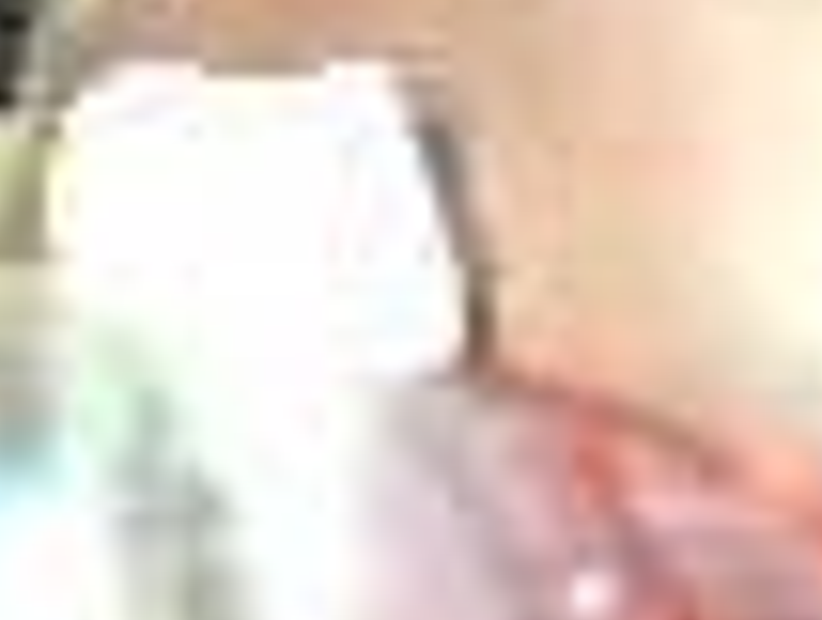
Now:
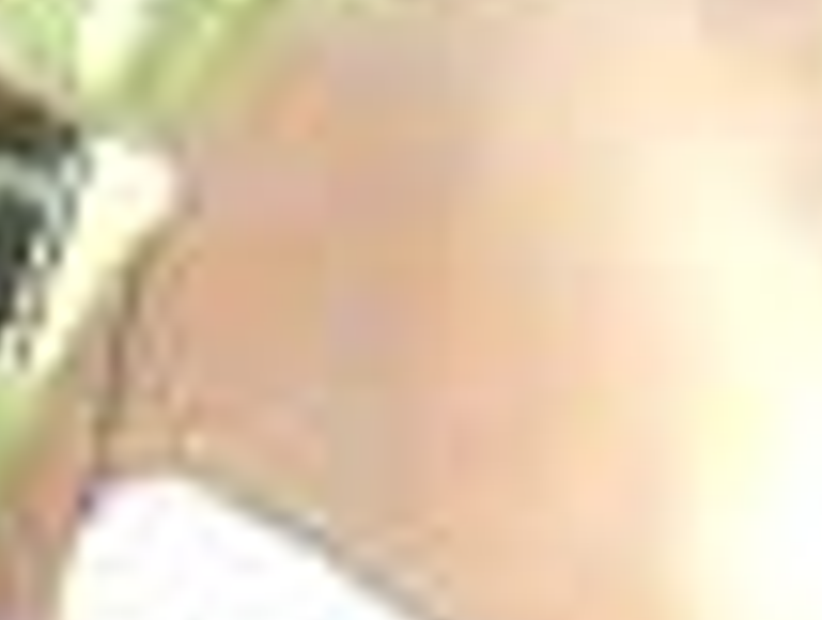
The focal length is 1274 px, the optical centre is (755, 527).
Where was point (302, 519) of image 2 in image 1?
[263, 65]
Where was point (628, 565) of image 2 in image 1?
[536, 11]
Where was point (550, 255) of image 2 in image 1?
out of view
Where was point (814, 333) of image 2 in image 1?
out of view
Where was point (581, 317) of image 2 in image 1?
out of view
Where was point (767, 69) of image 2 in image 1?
out of view
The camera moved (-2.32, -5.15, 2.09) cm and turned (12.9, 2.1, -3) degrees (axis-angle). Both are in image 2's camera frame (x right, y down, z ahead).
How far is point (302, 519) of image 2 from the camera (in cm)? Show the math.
Same point in image 1: (263, 65)
Lens distortion: too large to triangulate
Depth by eye: about 30.8 cm
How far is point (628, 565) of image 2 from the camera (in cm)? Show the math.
Same point in image 1: (536, 11)
Lens distortion: too large to triangulate
Depth by eye: about 20.9 cm
